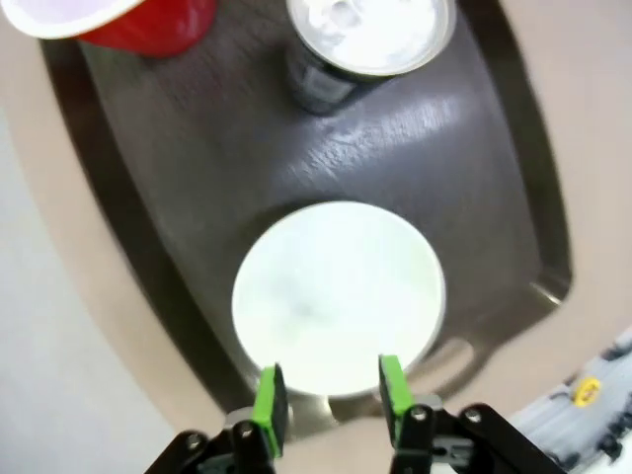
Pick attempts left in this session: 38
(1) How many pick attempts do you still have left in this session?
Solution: 38 attempts
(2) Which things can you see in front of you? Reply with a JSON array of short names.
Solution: ["dark metal tray", "red cup", "can", "round white object", "gripper fingers with green tips", "table"]
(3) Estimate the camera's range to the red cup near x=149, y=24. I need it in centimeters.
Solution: Approx. 11.8 cm
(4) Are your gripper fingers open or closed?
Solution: Open
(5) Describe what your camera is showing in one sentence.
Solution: Your green-tipped gripper fingers are near a round white object on a dark metal tray, which also holds a can and a red cup with a white inside.
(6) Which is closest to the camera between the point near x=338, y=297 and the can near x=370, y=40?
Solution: The can
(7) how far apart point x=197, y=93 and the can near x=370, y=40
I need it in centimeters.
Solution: Approx. 13.8 cm
